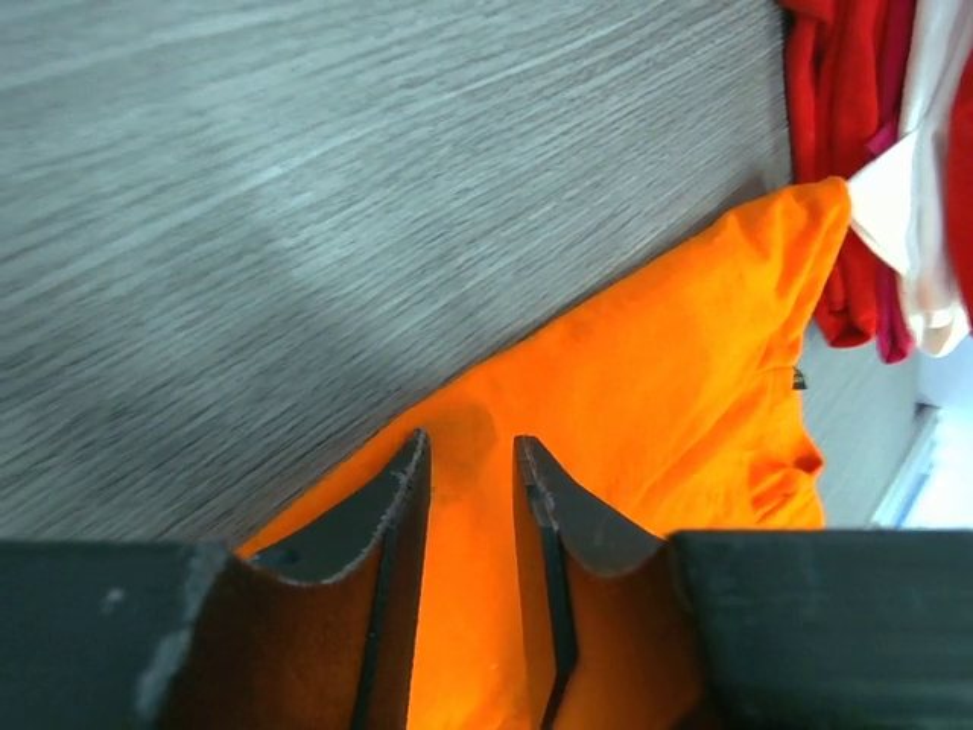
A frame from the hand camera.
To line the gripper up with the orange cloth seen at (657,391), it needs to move 6.0 cm to the right.
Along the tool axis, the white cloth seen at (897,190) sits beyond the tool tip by 12.9 cm.
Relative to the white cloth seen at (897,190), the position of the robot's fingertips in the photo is lower.
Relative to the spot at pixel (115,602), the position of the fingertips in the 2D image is higher.
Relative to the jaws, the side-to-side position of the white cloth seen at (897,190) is 17.3 cm to the right.
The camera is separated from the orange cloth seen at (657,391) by 19.7 cm.
